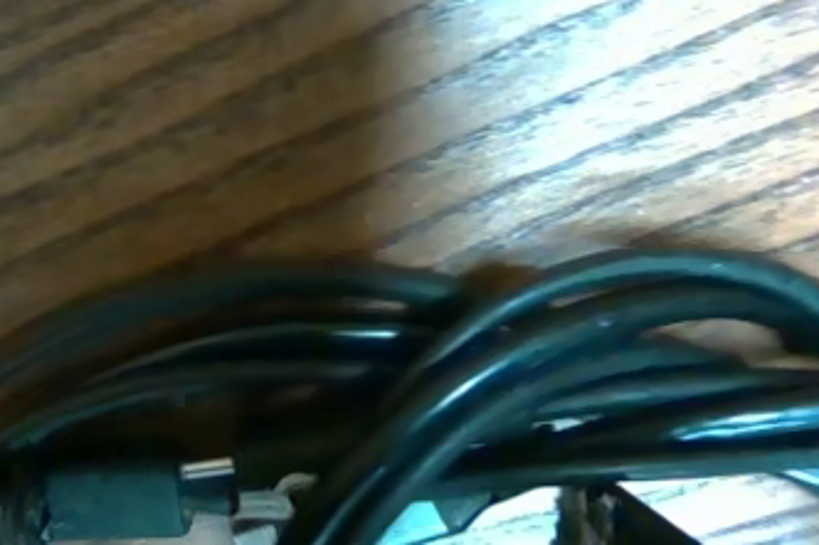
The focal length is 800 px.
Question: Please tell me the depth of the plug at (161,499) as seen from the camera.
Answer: 9.9 centimetres

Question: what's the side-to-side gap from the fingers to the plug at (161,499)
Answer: left 1.7 centimetres

